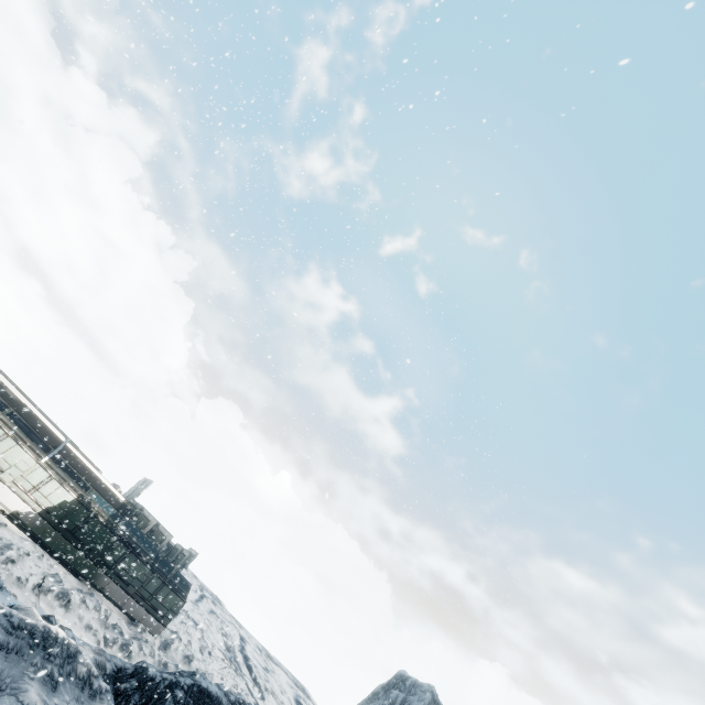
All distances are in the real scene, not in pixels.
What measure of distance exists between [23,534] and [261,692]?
3209 centimetres

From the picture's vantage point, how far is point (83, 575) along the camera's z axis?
74.2 feet

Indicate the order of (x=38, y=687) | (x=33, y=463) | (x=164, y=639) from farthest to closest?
(x=164, y=639), (x=33, y=463), (x=38, y=687)

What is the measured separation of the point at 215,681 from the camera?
1157 inches

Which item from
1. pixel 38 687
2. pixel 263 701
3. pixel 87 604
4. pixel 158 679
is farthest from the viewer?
pixel 263 701

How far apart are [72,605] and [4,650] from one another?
12.4 meters

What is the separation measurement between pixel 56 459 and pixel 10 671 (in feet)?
77.4

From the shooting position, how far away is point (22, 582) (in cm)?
1670

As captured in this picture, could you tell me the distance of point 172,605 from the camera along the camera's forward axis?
1008 inches

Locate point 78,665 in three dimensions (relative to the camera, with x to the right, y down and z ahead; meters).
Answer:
(-8.99, 10.29, 11.58)

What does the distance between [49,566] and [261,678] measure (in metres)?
33.8

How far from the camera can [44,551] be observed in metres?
21.6

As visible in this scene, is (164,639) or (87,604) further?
(164,639)

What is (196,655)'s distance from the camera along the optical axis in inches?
1197

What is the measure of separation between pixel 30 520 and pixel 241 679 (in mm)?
27889

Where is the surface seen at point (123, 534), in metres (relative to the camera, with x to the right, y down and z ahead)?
(-15.57, 12.42, 24.02)

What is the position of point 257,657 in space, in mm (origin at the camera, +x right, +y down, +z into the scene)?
(-12865, 41124, 47594)

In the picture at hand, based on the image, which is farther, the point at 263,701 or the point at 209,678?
the point at 263,701

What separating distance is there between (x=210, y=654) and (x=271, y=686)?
595 inches

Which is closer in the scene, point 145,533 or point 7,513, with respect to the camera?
point 7,513

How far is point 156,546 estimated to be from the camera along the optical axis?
25.8 metres

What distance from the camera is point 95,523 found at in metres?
23.4

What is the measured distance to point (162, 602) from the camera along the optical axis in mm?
25219
